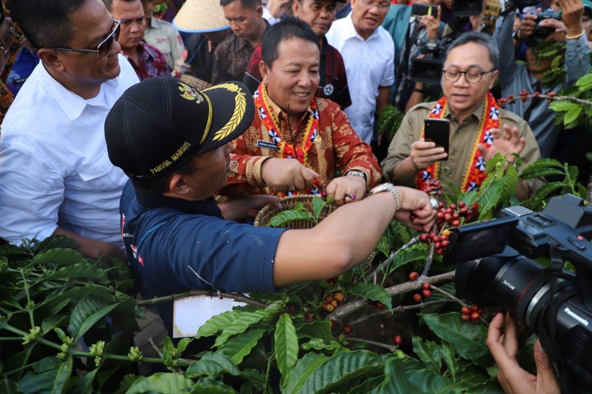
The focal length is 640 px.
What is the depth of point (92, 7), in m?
1.360
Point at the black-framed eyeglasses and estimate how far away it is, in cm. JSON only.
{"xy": [100, 47], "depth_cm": 139.1}
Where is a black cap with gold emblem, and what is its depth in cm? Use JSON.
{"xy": [173, 124], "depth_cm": 104.5}
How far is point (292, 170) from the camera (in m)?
1.344
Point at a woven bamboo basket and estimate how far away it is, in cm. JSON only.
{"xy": [300, 224], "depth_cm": 149.3}
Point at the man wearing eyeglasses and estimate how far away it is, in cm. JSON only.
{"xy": [464, 125], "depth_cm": 184.3}
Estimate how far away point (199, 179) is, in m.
1.131
